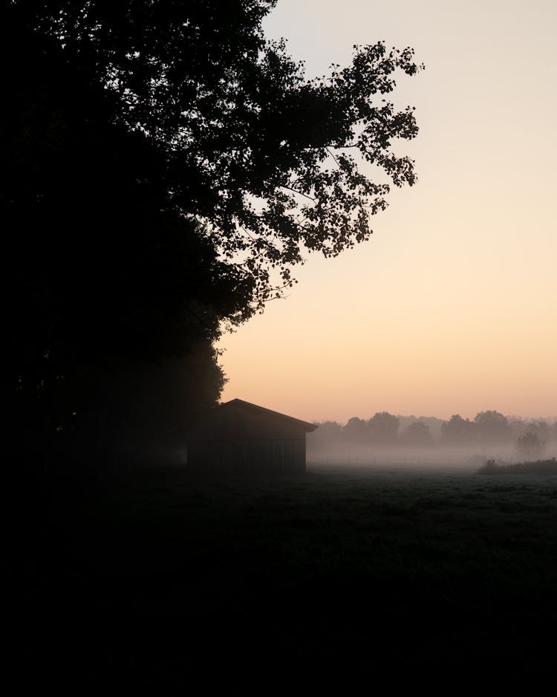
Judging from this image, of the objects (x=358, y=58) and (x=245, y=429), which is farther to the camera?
(x=245, y=429)

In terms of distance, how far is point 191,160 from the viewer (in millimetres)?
18234

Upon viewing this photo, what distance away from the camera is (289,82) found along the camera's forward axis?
18.0 m

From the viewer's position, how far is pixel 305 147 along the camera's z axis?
18062 millimetres

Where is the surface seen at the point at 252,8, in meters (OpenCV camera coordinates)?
(-0.85, -10.95, 18.66)

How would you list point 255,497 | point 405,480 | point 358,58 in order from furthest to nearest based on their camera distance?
point 405,480 → point 255,497 → point 358,58

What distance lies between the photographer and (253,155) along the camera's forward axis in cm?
1814

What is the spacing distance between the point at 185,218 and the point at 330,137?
5.69 metres

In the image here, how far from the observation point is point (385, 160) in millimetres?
18406

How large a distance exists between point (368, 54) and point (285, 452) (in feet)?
141

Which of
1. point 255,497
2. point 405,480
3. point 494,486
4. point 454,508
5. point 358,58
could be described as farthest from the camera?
point 405,480

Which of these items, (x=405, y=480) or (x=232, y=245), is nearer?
(x=232, y=245)

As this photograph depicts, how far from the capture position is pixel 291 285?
20.5 m

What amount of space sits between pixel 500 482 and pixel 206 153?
36186 mm

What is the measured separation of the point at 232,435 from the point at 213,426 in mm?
2086

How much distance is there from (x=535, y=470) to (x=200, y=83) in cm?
5945

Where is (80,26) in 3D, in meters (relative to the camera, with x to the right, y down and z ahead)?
(-5.80, -9.44, 16.98)

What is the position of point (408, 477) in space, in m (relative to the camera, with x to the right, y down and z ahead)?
(12.20, 12.13, 54.50)

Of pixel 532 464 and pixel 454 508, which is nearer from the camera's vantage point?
pixel 454 508

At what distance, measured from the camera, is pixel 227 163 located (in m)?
18.4

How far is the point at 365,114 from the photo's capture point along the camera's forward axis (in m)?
17.9

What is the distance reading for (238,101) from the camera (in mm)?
18344

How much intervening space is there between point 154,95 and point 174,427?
42226mm
